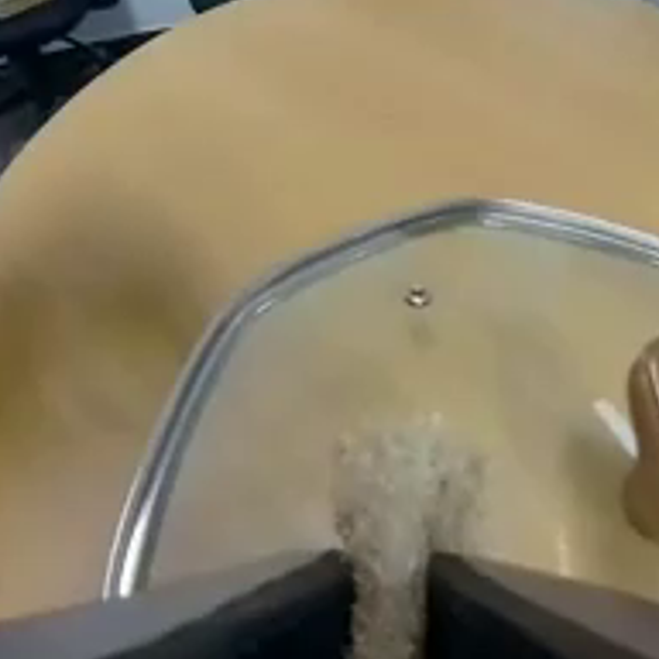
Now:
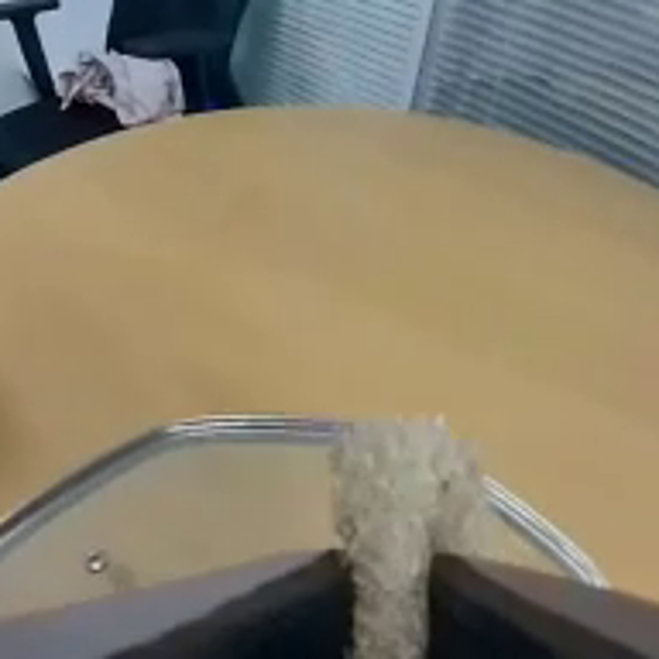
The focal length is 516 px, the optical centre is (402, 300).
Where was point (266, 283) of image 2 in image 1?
[538, 118]
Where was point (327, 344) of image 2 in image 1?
[604, 183]
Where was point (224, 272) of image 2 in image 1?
[497, 101]
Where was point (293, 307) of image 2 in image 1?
[567, 144]
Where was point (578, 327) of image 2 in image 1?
out of view
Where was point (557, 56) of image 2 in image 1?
out of view
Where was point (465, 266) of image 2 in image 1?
out of view
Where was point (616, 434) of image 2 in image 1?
out of view
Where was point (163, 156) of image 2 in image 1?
out of view
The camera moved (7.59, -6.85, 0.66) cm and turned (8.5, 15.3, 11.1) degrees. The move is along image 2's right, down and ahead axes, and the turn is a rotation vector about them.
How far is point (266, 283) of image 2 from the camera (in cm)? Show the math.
Same point in image 1: (538, 118)
Lens distortion: too large to triangulate
Depth ≈ 36.4 cm
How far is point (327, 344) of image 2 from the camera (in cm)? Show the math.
Same point in image 1: (604, 183)
Lens distortion: too large to triangulate
Depth ≈ 32.9 cm
